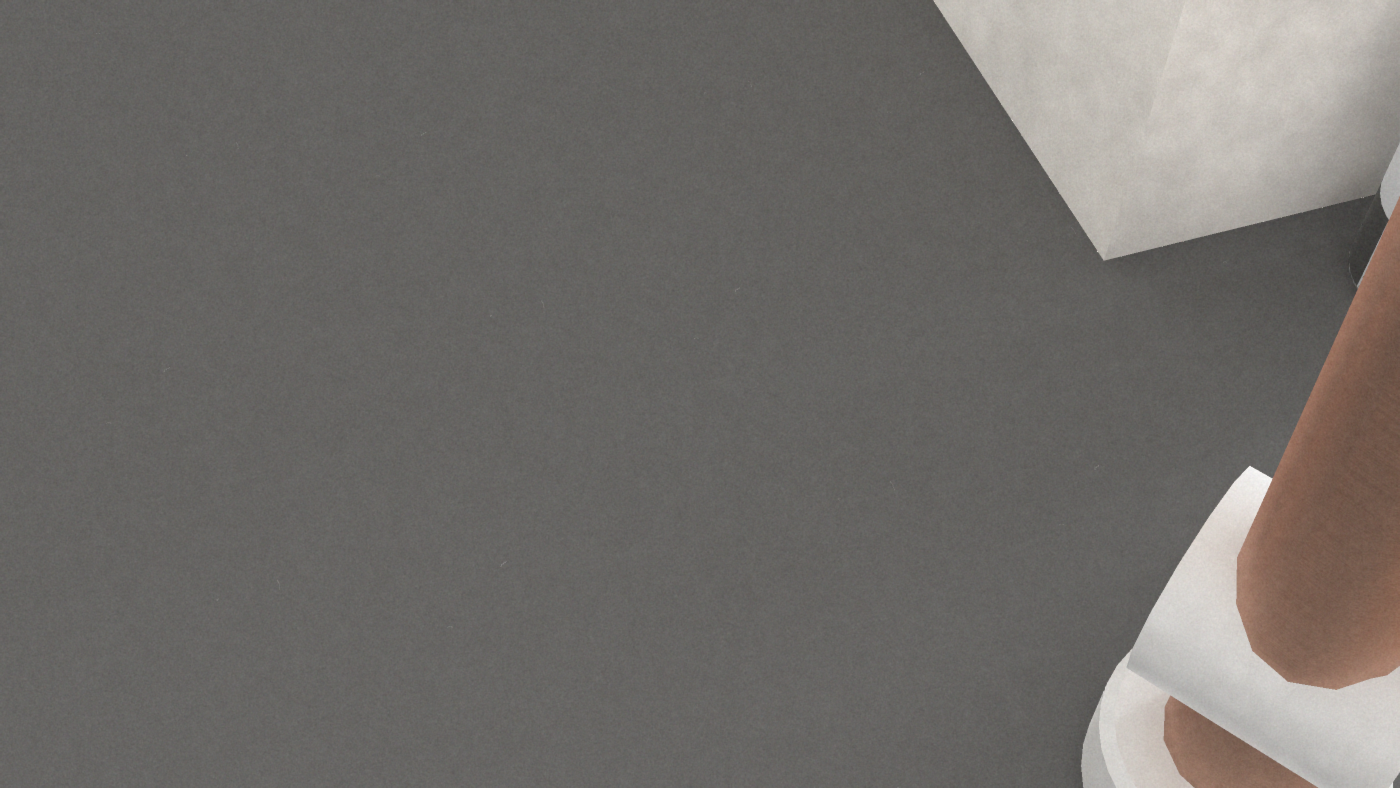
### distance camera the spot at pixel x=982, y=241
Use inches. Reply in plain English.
About 29.1 in from the camera.

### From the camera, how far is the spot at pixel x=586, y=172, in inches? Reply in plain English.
It's roughly 29.7 in from the lens.

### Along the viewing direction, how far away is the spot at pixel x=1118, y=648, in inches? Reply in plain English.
Roughly 24.4 in.

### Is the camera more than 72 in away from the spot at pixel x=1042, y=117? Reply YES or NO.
NO

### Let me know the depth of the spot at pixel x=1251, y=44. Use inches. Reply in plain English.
Maybe 26.0 in.

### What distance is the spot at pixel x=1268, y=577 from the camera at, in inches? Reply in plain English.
It's about 18.2 in away.

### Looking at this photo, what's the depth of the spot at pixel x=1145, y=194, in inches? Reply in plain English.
I'd say 27.9 in.

